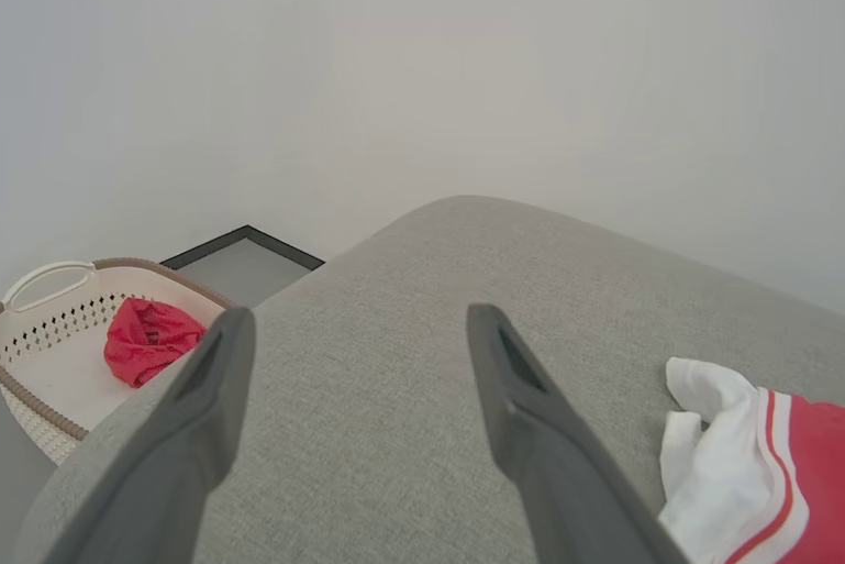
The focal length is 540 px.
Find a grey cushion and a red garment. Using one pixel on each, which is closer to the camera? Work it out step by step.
Grey cushion: at (363, 545), depth ≈ 23.0 cm
Red garment: at (153, 333), depth ≈ 68.8 cm
Comparison: 23.0 < 68.8
Closer to the camera: grey cushion
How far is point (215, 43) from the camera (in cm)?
88.0
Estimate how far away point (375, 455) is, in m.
0.265
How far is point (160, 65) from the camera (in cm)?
81.2
